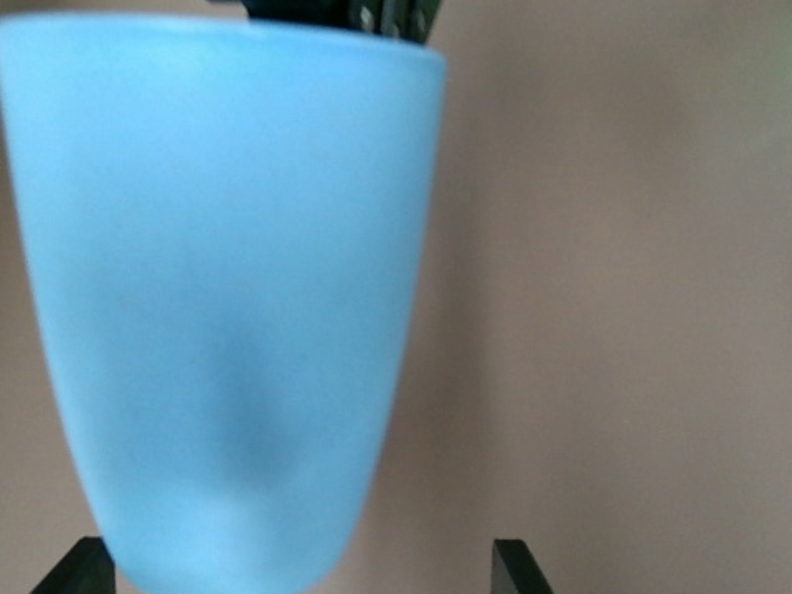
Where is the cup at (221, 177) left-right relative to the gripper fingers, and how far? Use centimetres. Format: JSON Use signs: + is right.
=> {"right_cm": -1.2}
